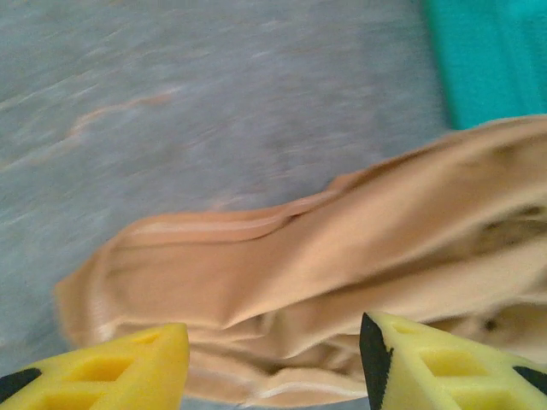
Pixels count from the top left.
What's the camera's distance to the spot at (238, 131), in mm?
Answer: 298
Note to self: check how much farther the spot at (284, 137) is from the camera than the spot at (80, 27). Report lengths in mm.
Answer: 72
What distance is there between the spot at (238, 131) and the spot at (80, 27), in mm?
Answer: 141
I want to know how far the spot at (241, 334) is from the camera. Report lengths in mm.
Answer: 240
